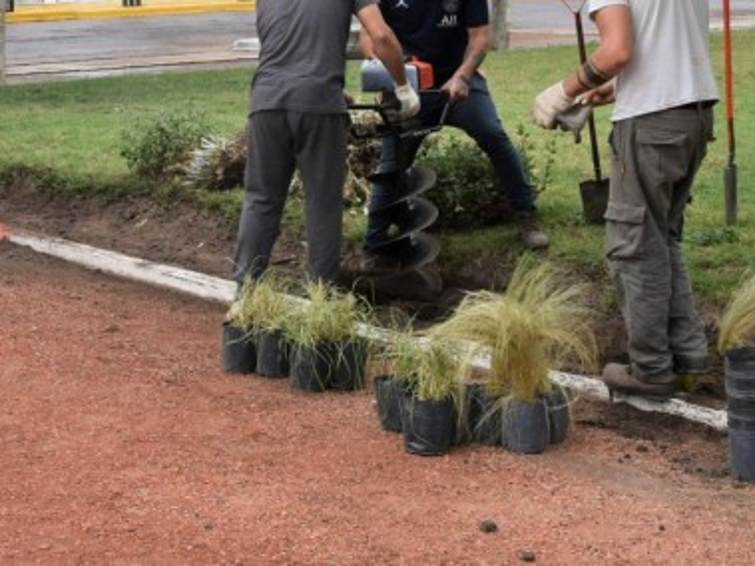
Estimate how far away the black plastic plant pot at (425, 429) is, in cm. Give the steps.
Endpoints: (428, 398), (428, 456)
Real size: about 20.5 cm
Size in pixels = 456 - 398 = 58 px
Focal length: about 1800 px
Depth = focal length * real size / size in pixels = 1800 * 20.5 / 58 = 636.2 cm
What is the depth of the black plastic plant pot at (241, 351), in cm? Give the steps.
Endpoints: (238, 325), (238, 374)
Real size: about 20.6 cm
Size in pixels = 374 - 325 = 49 px
Depth = focal length * real size / size in pixels = 1800 * 20.6 / 49 = 756.7 cm
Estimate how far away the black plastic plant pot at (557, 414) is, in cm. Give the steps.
Endpoints: (555, 384), (561, 443)
Real size: about 21.3 cm
Size in pixels = sqrt((561 - 555)^2 + (443 - 384)^2) = 59 px
Depth = focal length * real size / size in pixels = 1800 * 21.3 / 59 = 649.8 cm
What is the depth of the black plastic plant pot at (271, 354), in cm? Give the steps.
Endpoints: (271, 330), (271, 379)
Real size: about 20.2 cm
Size in pixels = 379 - 330 = 49 px
Depth = focal length * real size / size in pixels = 1800 * 20.2 / 49 = 742.0 cm
